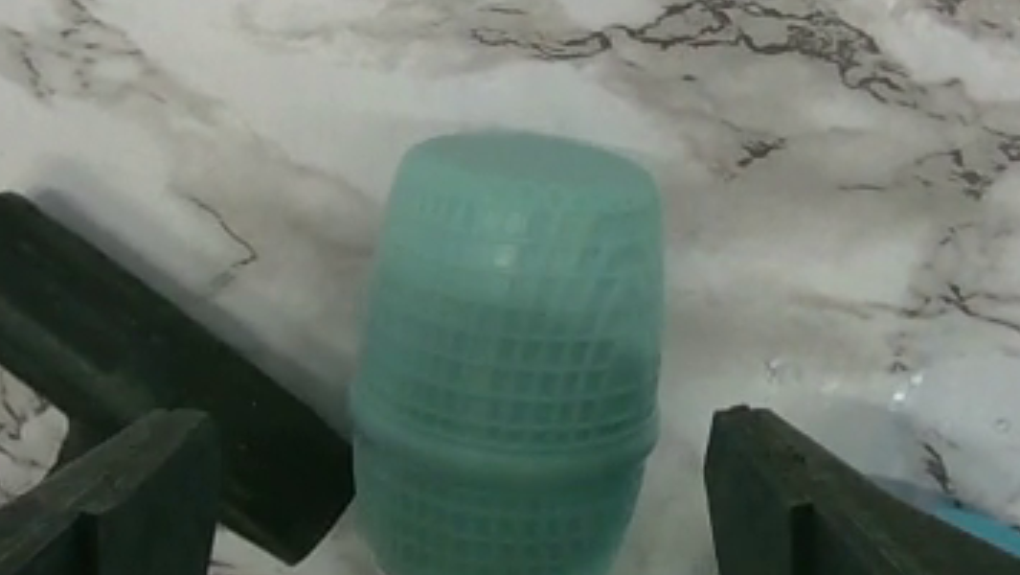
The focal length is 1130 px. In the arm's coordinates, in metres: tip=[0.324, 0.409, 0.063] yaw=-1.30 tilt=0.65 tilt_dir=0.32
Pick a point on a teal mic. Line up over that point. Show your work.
Teal mic: at (515, 311)
Spot straight below the gripper: (461, 440)
Offset right in the image ≈ 0.008 m
Offset up in the image ≈ 0.017 m
Image right, in the arm's axes = (cos(yaw), sin(yaw)) = (cos(-1.30), sin(-1.30)) = (0.267, -0.964)
Image up, in the arm's axes = (-sin(yaw), cos(yaw)) = (0.964, 0.267)
Move = offset right × image right + offset up × image up = 0.008 × (0.267, -0.964) + 0.017 × (0.964, 0.267) = (0.019, -0.003) m
Goal = tip + move = (0.324, 0.409) + (0.019, -0.003) = (0.343, 0.406) m
Distance to move = √(0.019² + (-0.003)²) = 0.019 m
Lined up to begin with (within 0.02 m)? 0.019 < 0.02, so yes
